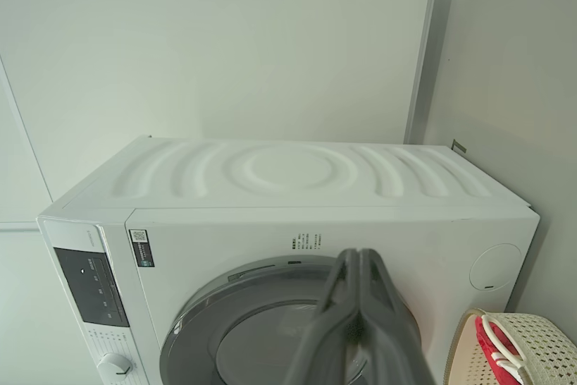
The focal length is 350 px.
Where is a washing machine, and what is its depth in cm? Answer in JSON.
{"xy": [197, 234], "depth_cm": 48.5}
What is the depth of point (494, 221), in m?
0.549
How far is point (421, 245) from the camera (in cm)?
55.2
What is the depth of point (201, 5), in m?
0.795
